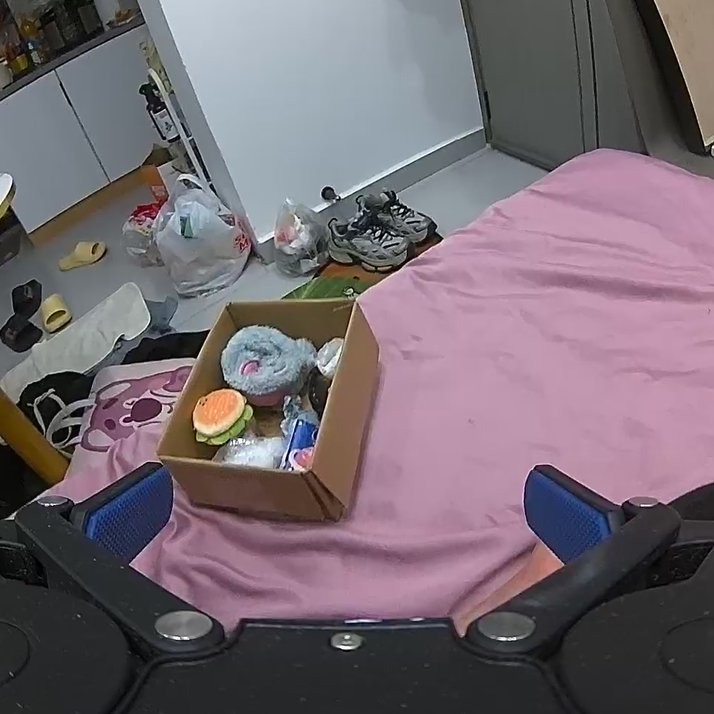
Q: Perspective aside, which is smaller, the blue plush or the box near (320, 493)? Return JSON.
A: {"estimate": "blue plush"}
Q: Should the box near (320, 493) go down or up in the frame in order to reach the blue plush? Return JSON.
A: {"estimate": "up"}
